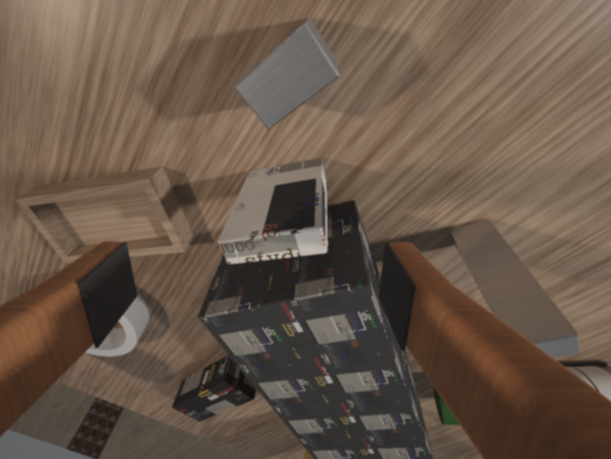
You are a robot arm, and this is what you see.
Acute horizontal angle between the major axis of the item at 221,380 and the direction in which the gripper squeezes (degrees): 45 deg
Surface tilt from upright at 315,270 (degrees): 0 deg
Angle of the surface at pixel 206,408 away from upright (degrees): 90 deg
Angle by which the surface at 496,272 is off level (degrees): 90 deg
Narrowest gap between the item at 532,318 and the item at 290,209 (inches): 3.6 inches
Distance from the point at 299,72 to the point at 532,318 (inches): 5.9 inches
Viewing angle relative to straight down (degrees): 38 deg
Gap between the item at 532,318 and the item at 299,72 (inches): 5.3 inches
